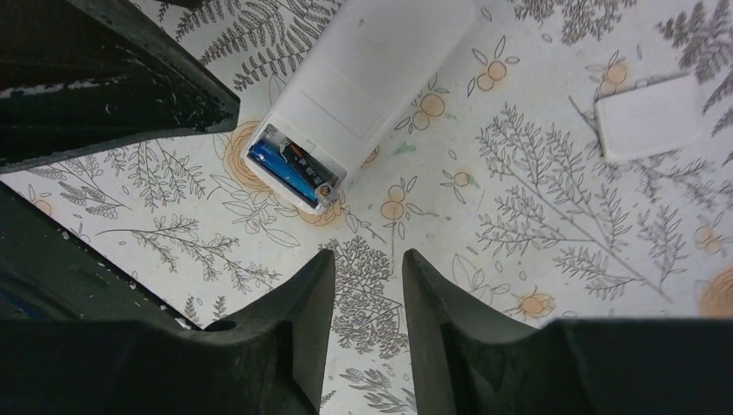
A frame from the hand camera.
Prompt: How far ahead of your fingertips is the blue battery at pixel <279, 169>, counting only the way the gripper faces in millimetres? Digits only.
Response: 62

Prompt: nearest to the jaws — the dark battery at pixel <302, 155> or the small white battery cover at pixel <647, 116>?
Response: dark battery

Prompt: In the left-right direction, how far is the blue battery at pixel <279, 169> from the fingers in millimetres?
Response: left 47

